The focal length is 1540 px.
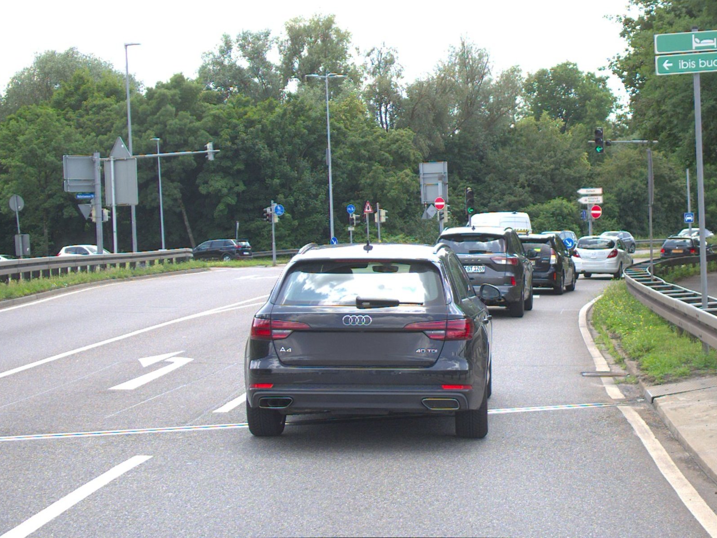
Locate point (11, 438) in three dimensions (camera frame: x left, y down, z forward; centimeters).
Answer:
(260, 126, 1157)

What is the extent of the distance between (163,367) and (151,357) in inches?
61.6

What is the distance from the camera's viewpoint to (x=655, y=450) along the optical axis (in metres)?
10.8

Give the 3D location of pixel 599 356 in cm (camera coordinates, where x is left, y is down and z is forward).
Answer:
(-302, 109, 1920)

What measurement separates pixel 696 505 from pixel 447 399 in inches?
82.3

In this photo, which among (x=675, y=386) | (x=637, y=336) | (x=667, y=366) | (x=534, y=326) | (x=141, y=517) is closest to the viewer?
(x=141, y=517)

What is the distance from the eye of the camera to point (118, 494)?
9034 millimetres

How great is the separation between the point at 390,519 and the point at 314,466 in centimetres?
203

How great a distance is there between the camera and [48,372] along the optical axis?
1697 centimetres

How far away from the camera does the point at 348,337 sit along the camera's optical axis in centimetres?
1033

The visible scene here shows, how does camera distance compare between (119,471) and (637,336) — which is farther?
(637,336)

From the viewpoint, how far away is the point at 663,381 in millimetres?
14890

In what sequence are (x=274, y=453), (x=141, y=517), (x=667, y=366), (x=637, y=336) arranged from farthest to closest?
(x=637, y=336), (x=667, y=366), (x=274, y=453), (x=141, y=517)

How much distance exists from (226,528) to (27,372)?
952 centimetres

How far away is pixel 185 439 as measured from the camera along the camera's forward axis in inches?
457

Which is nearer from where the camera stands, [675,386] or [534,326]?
[675,386]

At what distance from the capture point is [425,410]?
33.5 ft

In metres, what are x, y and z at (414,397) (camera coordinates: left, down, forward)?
(-0.38, 0.85, 10.25)

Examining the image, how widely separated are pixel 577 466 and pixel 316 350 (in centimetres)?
192

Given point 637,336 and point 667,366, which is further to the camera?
point 637,336

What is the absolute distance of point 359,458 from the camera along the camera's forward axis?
1053 cm

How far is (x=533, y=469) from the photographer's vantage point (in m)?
10.1

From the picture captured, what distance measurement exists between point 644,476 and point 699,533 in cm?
197
